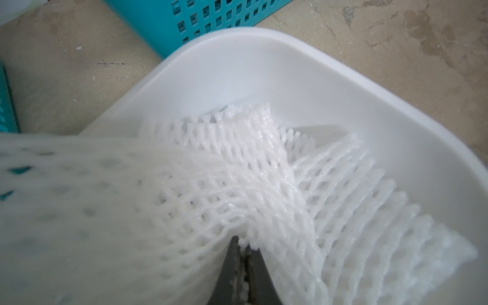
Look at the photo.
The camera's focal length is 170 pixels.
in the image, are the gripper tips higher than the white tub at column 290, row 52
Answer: No.
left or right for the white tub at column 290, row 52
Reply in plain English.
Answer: To line up with the white tub at column 290, row 52, the gripper must shift right.
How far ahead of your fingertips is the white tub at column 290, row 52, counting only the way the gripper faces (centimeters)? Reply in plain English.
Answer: The axial distance from the jaws to the white tub at column 290, row 52 is 4.0 cm.
